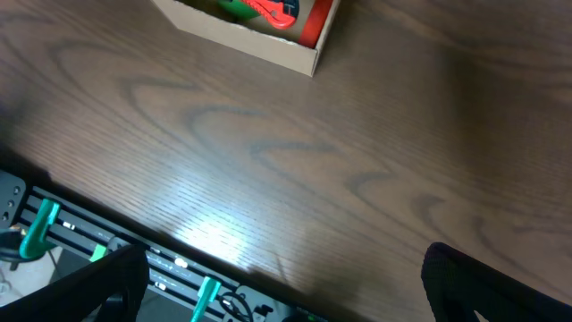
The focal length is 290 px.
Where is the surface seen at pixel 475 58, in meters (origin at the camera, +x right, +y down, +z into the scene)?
(0.248, -0.131, 0.372)

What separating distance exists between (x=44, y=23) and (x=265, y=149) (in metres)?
0.345

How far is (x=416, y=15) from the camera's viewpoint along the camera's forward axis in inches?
14.67

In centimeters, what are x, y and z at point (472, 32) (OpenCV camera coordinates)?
(24.4, -16.4, 37.1)

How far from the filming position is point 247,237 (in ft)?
1.273

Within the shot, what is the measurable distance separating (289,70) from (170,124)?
17.4 centimetres

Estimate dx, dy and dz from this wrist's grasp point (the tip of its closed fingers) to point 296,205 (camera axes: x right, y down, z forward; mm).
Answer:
(17, 25, 289)

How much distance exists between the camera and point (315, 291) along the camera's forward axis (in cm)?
38.7

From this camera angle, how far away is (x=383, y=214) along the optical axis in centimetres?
38.1

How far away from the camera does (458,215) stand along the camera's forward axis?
1.240 ft

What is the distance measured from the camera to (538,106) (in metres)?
0.371

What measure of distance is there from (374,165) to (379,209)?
59mm

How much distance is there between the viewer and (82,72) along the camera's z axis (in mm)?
388

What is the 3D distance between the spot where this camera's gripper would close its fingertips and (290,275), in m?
0.316

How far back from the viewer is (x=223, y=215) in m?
0.388

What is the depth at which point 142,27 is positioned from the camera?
383 mm

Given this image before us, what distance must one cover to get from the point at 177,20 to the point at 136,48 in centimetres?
8.0

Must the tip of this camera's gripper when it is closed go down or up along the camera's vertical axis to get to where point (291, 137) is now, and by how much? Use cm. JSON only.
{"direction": "up", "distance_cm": 6.4}

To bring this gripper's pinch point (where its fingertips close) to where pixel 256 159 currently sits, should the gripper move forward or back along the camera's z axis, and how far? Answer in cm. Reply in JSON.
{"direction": "forward", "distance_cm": 28.9}

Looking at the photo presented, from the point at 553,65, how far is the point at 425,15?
0.574ft

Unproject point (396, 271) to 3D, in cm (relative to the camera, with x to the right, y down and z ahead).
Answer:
(15.0, 14.8, 38.3)

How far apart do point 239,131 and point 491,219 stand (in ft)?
1.151
